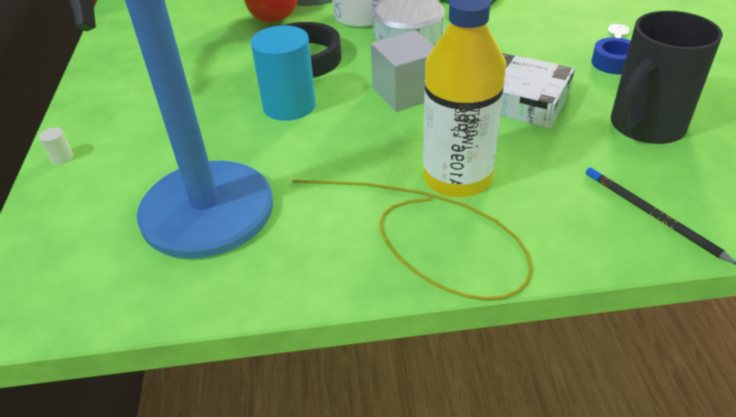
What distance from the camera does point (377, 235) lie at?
51.5 cm

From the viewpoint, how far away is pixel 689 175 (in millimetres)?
554

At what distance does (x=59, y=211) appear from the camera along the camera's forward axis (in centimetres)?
55.4

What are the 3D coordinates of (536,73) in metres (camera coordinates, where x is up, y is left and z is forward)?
(0.136, -0.171, 0.633)

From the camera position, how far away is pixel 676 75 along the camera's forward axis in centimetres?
53.8

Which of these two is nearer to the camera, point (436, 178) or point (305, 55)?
point (436, 178)

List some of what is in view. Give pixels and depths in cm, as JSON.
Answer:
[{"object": "box", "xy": [535, 89], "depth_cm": 61.1}, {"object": "key", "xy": [618, 30], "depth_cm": 74.2}]

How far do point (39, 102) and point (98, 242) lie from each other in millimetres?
736

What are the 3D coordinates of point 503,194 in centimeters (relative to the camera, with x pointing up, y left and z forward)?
(1.2, -11.8, 54.6)

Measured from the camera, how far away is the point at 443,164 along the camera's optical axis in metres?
0.526

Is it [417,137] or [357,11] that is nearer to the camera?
[417,137]

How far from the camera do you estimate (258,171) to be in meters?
0.564

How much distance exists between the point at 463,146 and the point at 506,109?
139 mm

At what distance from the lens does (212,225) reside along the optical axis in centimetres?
51.2

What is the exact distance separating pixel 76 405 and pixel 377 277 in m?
0.899

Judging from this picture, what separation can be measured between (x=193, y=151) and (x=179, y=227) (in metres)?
0.067

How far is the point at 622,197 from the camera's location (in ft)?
1.750

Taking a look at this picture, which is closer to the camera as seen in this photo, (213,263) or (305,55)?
(213,263)
